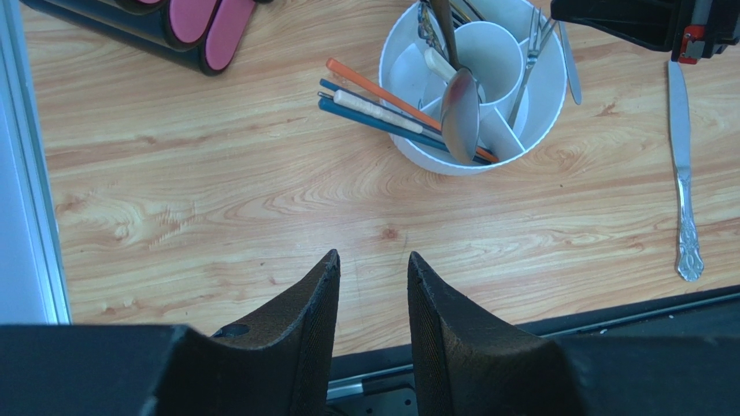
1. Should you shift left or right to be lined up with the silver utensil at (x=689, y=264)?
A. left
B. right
B
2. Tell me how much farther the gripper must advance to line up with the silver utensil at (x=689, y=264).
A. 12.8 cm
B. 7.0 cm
A
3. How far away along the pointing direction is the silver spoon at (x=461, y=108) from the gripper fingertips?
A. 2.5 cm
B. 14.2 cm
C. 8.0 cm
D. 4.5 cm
C
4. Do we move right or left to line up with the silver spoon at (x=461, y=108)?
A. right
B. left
A
